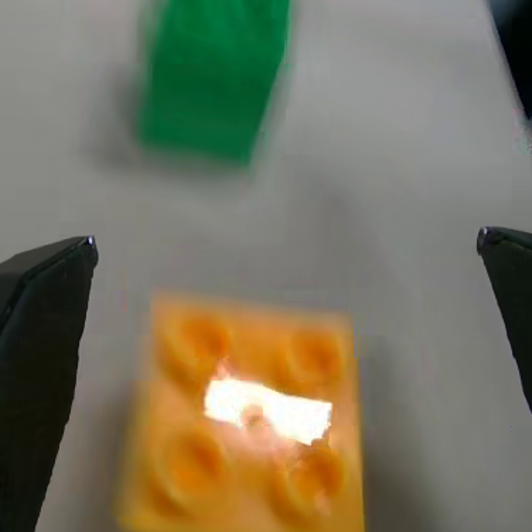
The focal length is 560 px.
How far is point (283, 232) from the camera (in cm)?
13.3
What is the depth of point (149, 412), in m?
0.083
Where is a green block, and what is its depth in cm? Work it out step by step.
Location: (217, 37)
Edge pixels: (148, 40), (280, 65)
Apparent size = √((280 − 148)² + (65 − 40)²) = 134 px
True size ≈ 2.9 cm
Distance from the camera = focal length × true size ÷ apparent size = 560 × 2.9 ÷ 134 = 12.1 cm
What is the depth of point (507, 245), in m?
0.092
